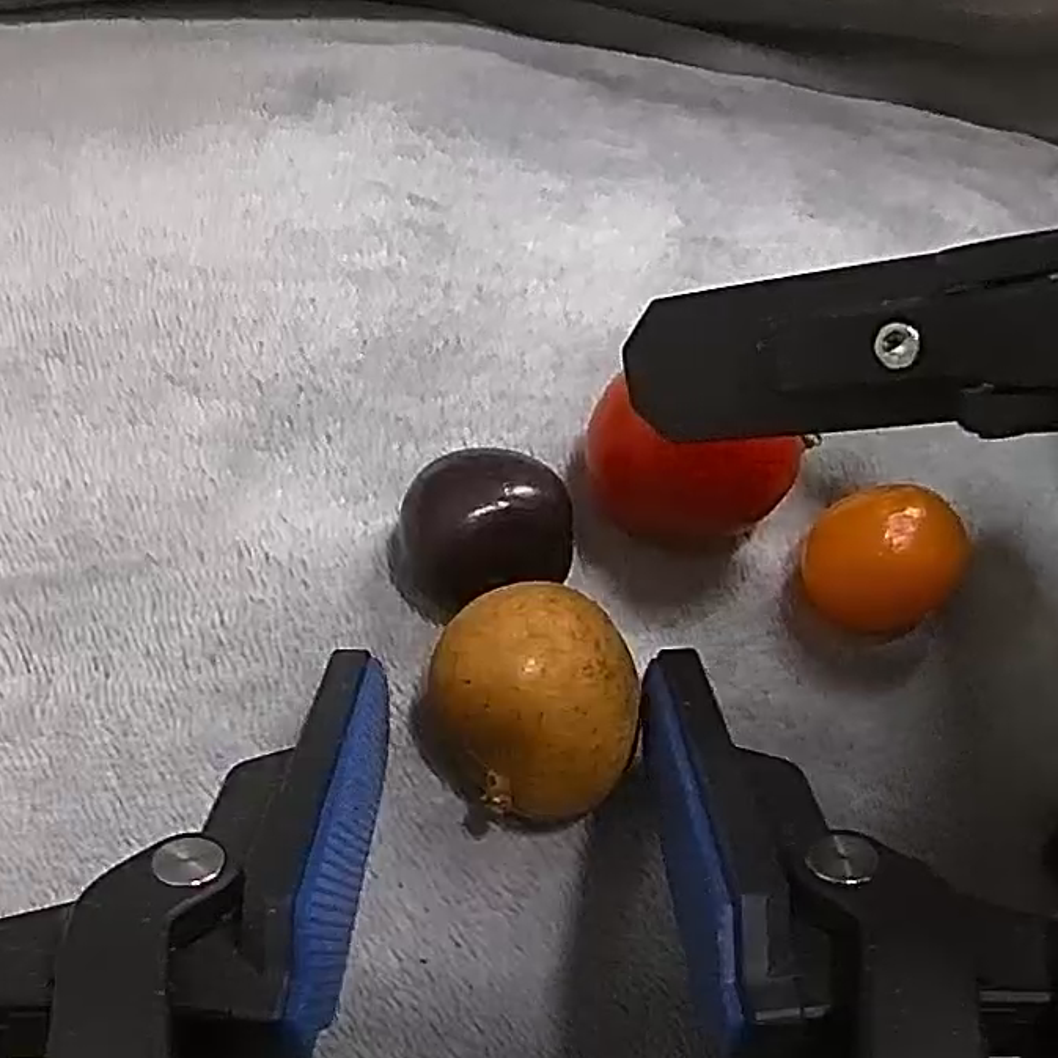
### To pick up the speckled brown fruit located at x=530, y=701, how wide is it across? [centimeters] Leave out the unit.
2.6

### Determine whether the speckled brown fruit located at x=530, y=701 or the small orange located at x=889, y=552 is closer to the camera.
speckled brown fruit

